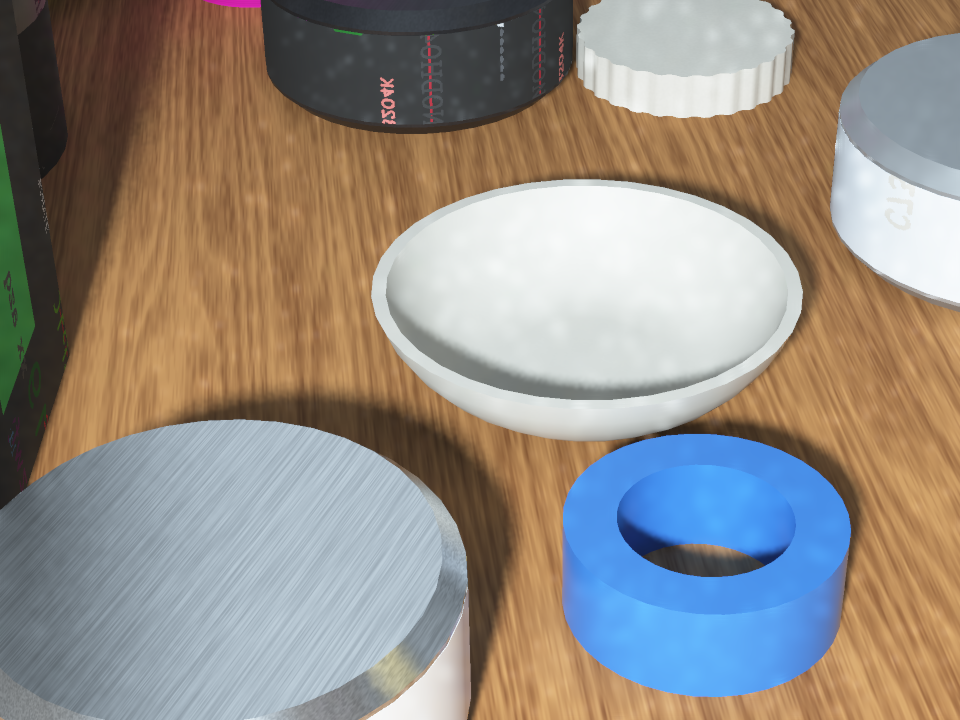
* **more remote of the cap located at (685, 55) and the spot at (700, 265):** the cap located at (685, 55)
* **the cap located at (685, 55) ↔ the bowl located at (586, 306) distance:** 5 inches
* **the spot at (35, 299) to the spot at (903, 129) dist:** 8 inches
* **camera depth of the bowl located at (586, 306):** 17 inches
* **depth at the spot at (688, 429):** 16 inches
